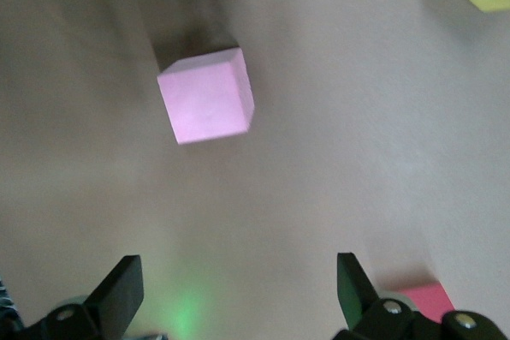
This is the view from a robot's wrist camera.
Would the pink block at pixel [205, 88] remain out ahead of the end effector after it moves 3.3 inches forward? yes
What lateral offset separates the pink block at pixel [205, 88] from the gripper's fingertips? left by 3.4 centimetres
